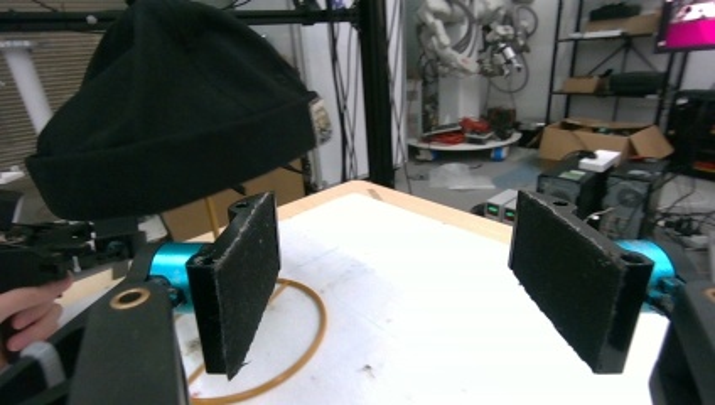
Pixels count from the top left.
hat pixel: [171, 105]
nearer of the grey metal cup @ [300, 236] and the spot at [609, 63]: Grey metal cup not found
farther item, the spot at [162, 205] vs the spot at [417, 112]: The spot at [417, 112]
